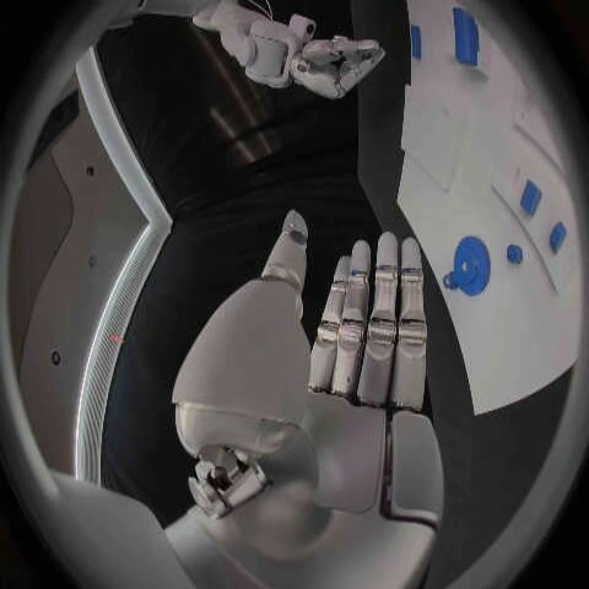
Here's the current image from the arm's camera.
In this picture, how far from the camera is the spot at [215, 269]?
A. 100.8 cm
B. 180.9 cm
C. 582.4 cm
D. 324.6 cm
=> A
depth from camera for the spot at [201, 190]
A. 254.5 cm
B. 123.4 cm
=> B
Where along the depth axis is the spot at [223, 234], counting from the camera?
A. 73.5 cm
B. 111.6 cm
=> B
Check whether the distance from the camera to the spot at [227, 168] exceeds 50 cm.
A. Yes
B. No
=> A
